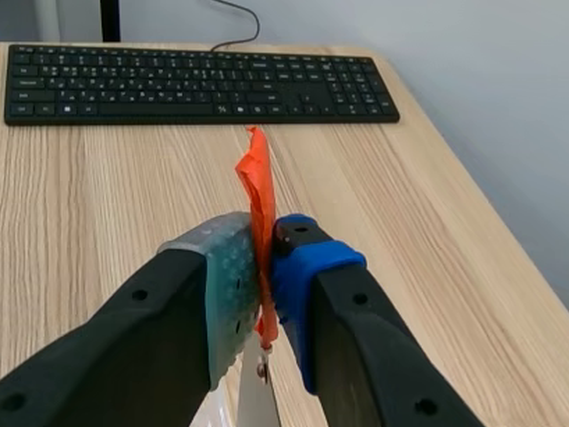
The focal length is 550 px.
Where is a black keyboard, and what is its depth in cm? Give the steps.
Position in the image: (199, 84)
Opposite edges: (6, 85), (386, 85)
Size in pixels = 386 − 6 = 380 px
Physical size ≈ 41.1 cm
Depth = focal length × physical size / size in pixels = 550 × 41.1 / 380 = 59.5 cm
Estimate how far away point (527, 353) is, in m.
0.457
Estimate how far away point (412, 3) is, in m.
0.692
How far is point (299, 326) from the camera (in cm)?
10.6
